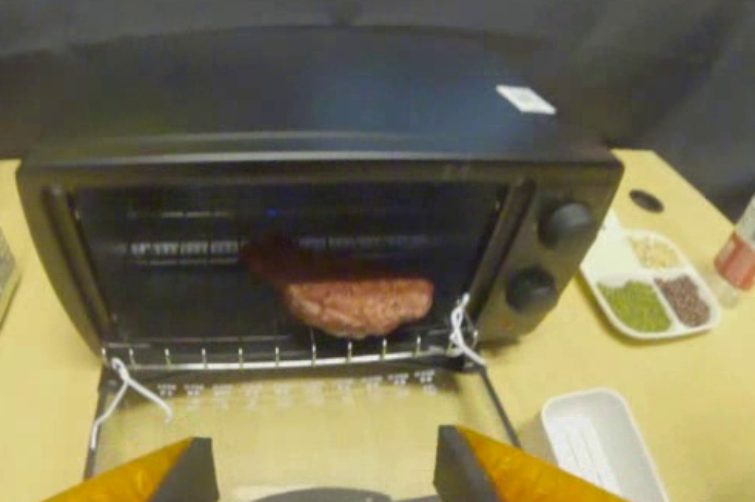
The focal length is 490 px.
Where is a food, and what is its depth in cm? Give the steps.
Pixel: (348, 297)
Edge pixels: (254, 273), (421, 318)
Apparent span = √((421 − 254)² + (318 − 273)²) = 173 px
True span ≈ 11.2 cm
Depth = focal length × true span / apparent span = 490 × 11.2 / 173 = 31.7 cm
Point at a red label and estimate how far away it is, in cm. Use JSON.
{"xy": [732, 254], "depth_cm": 37.5}
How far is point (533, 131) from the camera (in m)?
0.269
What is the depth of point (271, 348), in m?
0.324
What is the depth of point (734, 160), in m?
0.748
